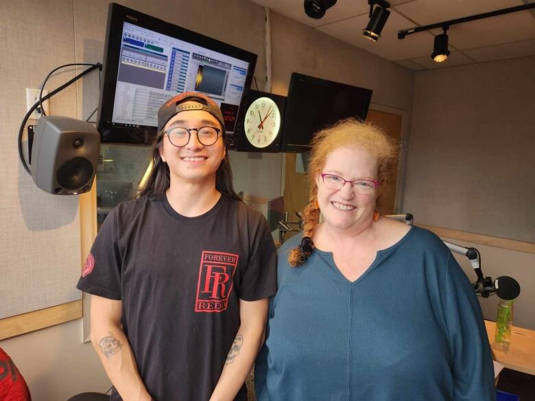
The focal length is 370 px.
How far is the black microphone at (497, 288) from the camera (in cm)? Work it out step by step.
Edges: (473, 287), (520, 287)
Actual size across the line of sight ≈ 21.1 cm
Size in pixels = 520 - 473 = 47 px
Depth = focal length * actual size / size in pixels = 370 * 21.1 / 47 = 166.1 cm
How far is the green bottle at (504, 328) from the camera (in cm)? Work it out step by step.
Edges: (507, 300), (501, 350)
Actual size across the line of sight ≈ 25.3 cm
Size in pixels = sqrt((507 - 501)^2 + (350 - 300)^2) = 50 px
Depth = focal length * actual size / size in pixels = 370 * 25.3 / 50 = 187.2 cm
